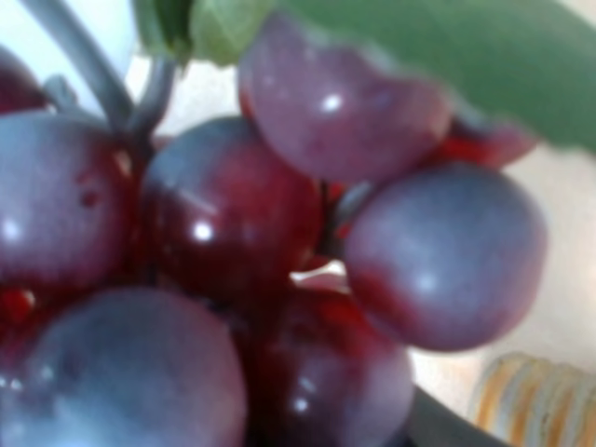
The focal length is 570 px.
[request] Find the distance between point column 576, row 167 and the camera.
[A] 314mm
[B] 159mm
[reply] [A] 314mm
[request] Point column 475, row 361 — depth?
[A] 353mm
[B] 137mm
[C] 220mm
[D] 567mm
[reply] [A] 353mm
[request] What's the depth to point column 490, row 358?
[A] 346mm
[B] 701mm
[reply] [A] 346mm
